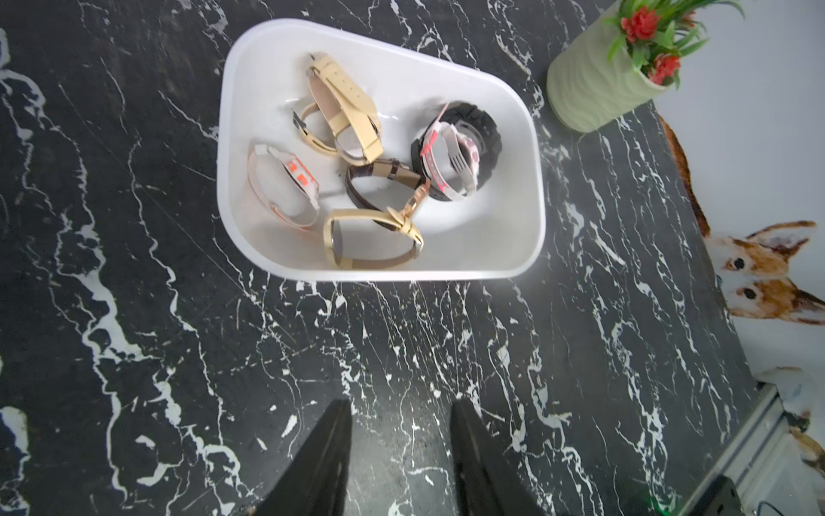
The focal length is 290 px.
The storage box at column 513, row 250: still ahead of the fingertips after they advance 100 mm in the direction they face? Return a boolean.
True

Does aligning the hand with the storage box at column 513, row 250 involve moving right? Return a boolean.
True

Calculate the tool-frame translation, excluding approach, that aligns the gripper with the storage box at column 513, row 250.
Right: 96 mm / down: 25 mm

